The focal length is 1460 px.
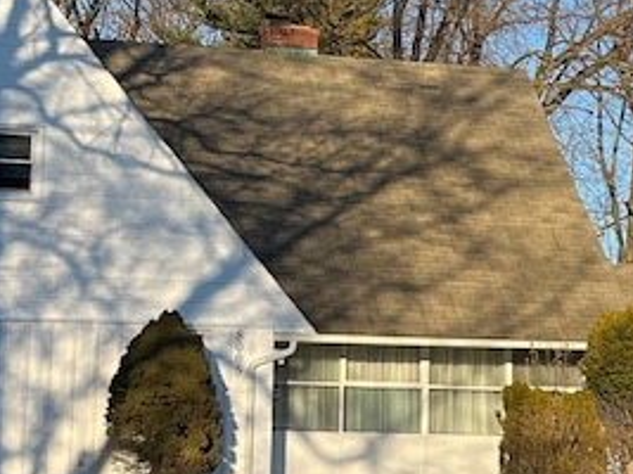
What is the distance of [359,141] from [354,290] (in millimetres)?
3386

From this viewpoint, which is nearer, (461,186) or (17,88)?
(17,88)

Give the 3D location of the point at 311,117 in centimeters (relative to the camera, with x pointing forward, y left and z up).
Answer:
(2193, 7, 180)

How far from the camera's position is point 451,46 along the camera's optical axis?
34.6 meters

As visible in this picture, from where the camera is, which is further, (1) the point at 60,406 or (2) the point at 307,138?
(2) the point at 307,138

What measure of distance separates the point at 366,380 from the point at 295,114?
15.4 ft

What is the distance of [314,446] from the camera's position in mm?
19047

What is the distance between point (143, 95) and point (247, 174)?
6.87 feet

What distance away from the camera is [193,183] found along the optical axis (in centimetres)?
1813

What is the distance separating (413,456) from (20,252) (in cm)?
577

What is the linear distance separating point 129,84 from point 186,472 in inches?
264

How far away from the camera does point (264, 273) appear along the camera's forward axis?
18122 millimetres

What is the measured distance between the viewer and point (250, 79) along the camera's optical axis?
22388 mm

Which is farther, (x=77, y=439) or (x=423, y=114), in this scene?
(x=423, y=114)

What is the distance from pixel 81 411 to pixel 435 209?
6052 millimetres

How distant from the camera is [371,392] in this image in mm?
19224

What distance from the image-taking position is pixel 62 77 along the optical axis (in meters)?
18.0

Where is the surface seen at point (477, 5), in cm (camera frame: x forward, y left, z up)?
(3410, -377, 541)

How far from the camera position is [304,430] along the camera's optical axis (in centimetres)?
1906

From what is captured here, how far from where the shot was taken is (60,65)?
1804cm

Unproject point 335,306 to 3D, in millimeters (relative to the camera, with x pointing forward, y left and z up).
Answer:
(18736, -242, -894)
